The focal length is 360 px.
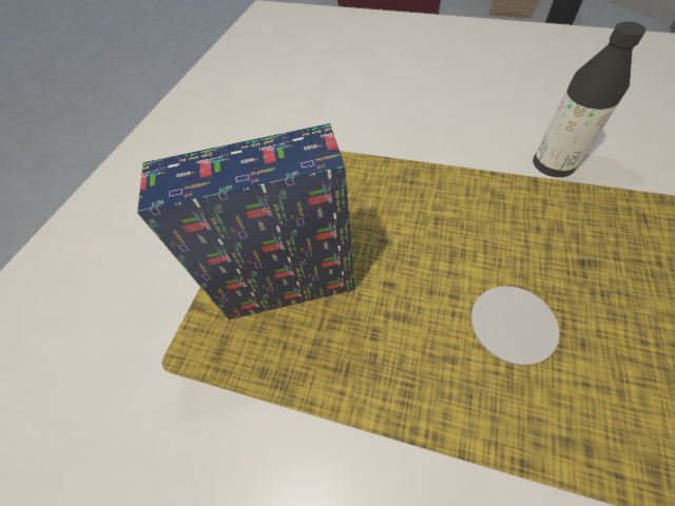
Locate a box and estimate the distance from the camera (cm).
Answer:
[255, 219], 31.8 cm

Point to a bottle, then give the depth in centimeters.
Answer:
(589,103), 45.2 centimeters

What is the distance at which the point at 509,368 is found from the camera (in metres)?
0.406

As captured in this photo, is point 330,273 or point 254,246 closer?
point 254,246

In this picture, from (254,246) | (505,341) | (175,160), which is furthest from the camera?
(505,341)

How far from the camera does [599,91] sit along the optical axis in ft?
1.432

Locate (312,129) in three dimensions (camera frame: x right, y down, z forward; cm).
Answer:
(-2.2, -10.9, 31.9)

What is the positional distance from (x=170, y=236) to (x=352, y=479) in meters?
0.293

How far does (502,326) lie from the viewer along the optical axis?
0.428 m

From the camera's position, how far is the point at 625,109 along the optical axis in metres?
0.624

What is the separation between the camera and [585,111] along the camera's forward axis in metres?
0.460

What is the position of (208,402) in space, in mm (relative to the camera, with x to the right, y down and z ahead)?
(-148, 171, 414)

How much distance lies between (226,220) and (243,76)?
0.586 m

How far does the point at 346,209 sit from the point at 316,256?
0.076 m

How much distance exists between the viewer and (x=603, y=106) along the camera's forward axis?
44.9cm

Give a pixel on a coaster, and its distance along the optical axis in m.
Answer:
[515,326], 0.427 m

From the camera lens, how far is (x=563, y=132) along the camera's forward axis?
0.496 meters

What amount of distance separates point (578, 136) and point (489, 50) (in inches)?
14.70

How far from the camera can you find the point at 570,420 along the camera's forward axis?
1.226 feet
